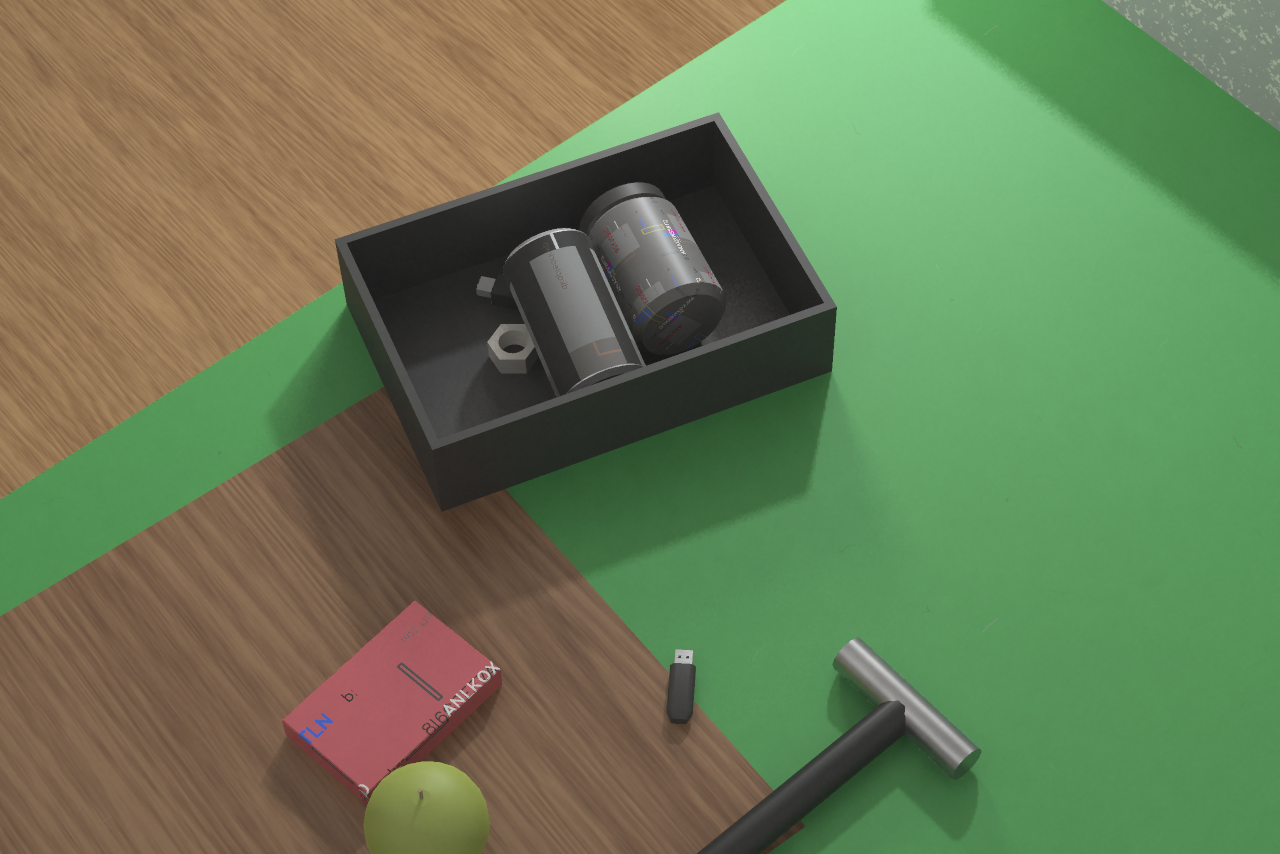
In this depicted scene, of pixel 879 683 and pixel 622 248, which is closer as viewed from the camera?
pixel 879 683

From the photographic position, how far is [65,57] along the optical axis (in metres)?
3.031

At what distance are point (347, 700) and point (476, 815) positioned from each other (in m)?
0.139

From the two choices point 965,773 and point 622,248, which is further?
point 622,248

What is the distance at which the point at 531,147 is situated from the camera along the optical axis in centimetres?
293.2

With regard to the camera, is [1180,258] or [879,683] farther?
[1180,258]

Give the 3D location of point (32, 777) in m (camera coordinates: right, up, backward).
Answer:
(-0.393, -0.227, -1.599)

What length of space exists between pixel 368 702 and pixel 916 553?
0.386m

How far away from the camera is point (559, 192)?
181.0cm

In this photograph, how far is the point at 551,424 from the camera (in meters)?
1.685

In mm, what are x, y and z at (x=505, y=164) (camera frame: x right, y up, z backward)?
(-159, 310, -2917)

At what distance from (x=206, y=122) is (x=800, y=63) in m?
1.203

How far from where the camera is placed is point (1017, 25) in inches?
77.69

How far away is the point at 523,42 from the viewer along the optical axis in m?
3.032

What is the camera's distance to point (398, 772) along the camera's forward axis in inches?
60.09

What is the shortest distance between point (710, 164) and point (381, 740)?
529mm

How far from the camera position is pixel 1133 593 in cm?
166.5
